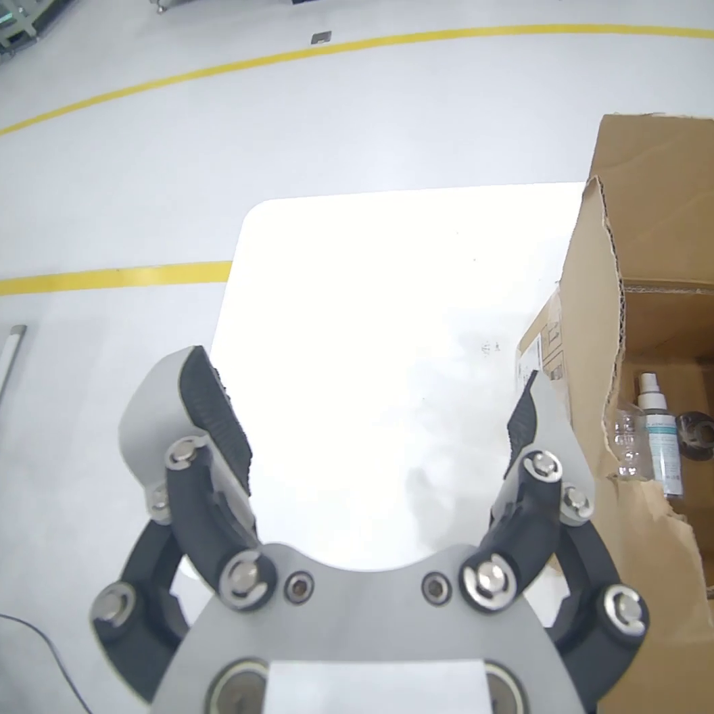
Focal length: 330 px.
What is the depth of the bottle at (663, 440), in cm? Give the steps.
Actual size ≈ 13.7 cm
Endpoints: (648, 372), (676, 497)
Size in pixels = √((676 − 648)² + (497 − 372)²) = 128 px
Depth = focal length × actual size / size in pixels = 330 × 13.7 / 128 = 35.3 cm
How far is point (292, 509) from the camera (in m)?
0.40
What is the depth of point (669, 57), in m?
1.38
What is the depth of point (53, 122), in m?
1.93
